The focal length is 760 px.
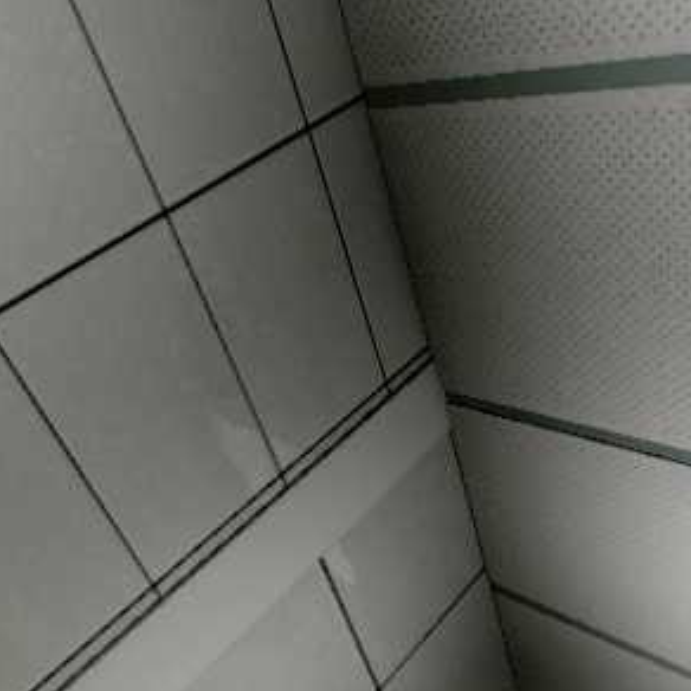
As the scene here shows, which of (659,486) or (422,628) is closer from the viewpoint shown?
(659,486)

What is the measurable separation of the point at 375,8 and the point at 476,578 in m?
2.14

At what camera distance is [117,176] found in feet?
5.65

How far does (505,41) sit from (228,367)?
3.30 ft

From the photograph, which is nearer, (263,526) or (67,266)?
(67,266)

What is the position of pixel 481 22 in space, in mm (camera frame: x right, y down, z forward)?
(303, -707, 1828)

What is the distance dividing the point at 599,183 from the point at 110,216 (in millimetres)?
1113

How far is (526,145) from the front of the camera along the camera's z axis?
191 cm

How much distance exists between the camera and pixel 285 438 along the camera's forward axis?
218 centimetres

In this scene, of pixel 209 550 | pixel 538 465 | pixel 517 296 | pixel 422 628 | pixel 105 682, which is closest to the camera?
pixel 105 682

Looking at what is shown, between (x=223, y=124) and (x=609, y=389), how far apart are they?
1.23 metres

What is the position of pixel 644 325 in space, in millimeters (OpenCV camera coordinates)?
(748, -38, 1935)

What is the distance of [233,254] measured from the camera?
1.97 m

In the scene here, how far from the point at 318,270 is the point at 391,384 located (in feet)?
1.65

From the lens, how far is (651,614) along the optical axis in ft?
8.19

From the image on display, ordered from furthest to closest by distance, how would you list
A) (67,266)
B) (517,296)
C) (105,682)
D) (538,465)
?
(538,465), (517,296), (105,682), (67,266)

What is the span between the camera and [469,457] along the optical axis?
8.96 feet

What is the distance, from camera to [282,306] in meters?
2.11

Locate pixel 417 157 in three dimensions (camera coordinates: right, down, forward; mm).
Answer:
(195, -495, 2161)

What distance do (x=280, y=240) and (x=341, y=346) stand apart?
0.39 meters

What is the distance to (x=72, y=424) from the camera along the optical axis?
5.62ft

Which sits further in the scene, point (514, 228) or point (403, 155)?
point (403, 155)

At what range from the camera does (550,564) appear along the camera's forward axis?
108 inches
